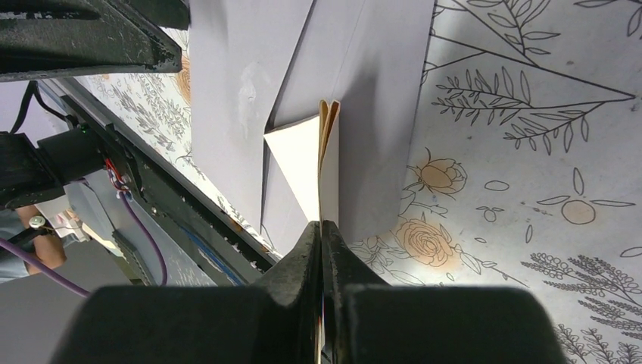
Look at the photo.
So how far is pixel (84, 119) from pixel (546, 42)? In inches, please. Around 21.0 in
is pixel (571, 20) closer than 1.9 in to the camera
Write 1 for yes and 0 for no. 0
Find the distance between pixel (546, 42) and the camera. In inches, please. Around 3.6 in
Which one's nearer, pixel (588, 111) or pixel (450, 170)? Pixel (588, 111)
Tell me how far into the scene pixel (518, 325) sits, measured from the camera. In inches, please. Around 1.2 in
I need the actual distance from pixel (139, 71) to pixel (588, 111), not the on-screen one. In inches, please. Around 6.9 in
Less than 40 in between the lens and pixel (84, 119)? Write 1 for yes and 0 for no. 1
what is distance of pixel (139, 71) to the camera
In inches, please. Around 6.0 in
